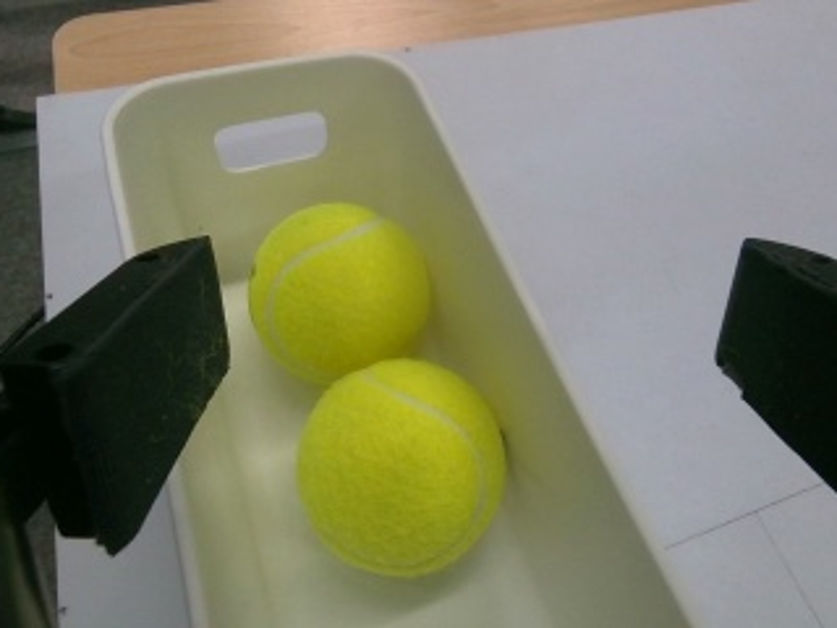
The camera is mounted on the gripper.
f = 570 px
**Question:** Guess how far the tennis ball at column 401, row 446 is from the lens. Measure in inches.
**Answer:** From the lens, the tennis ball at column 401, row 446 is about 6.3 inches away.

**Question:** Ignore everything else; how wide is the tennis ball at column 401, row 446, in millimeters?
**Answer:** The width of the tennis ball at column 401, row 446 is 62 millimeters.

